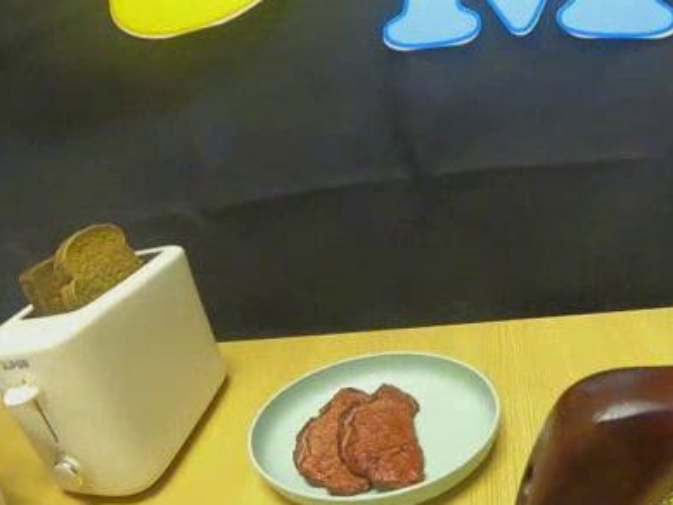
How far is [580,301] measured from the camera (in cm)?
61.9

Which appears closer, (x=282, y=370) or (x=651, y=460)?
(x=651, y=460)

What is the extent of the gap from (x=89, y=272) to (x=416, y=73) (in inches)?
16.39

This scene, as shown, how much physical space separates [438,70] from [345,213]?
219 millimetres

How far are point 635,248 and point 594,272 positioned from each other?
0.061 metres

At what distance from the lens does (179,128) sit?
69.7cm

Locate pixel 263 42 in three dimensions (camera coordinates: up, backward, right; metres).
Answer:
(0.291, -0.645, -0.111)

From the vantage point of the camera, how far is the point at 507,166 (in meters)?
0.605

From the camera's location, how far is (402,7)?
595 millimetres

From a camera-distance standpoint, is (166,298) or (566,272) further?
(566,272)

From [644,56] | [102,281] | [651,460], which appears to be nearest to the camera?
[651,460]

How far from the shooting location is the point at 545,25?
1.822 feet

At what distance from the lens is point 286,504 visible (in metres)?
0.369

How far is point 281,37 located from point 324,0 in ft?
0.230

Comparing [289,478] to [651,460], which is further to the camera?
[289,478]

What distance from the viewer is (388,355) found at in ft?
1.659

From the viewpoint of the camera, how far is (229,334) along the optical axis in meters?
0.762

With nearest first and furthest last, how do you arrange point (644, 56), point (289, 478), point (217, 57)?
1. point (289, 478)
2. point (644, 56)
3. point (217, 57)

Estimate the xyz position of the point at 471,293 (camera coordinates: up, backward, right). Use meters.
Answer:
(-0.055, -0.653, 0.162)

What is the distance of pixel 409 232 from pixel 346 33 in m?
0.285

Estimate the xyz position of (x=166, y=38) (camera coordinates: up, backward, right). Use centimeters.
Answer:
(31.9, -67.1, -25.2)

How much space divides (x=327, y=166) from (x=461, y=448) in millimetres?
411

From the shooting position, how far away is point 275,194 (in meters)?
0.688
